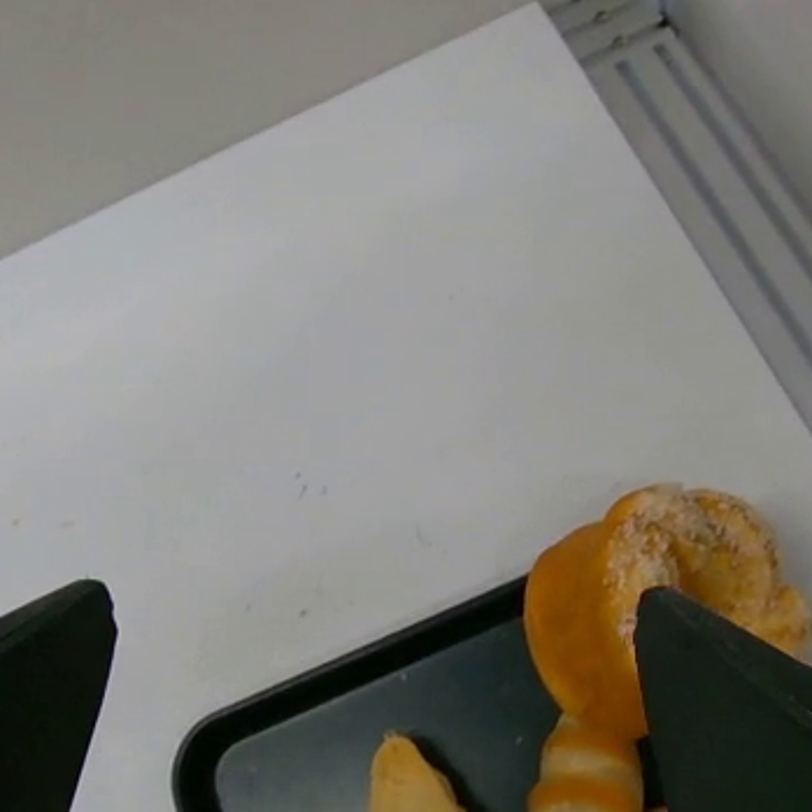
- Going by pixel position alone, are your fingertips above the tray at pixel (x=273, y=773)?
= yes
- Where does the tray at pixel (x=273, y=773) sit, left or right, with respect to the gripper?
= left
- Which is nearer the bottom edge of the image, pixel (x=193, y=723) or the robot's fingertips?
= pixel (x=193, y=723)
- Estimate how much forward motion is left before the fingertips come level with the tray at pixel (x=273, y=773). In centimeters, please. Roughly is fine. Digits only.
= 13
